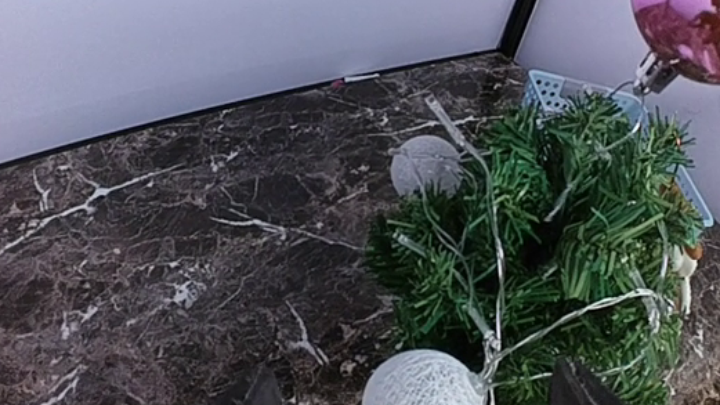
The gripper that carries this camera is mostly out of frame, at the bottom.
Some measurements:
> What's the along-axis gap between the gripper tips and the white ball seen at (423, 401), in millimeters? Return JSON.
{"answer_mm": 46}
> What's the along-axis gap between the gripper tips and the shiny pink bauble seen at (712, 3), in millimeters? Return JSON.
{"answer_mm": 33}
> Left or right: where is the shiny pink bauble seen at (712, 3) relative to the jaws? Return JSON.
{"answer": "right"}
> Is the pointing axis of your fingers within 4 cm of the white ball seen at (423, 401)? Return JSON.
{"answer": false}
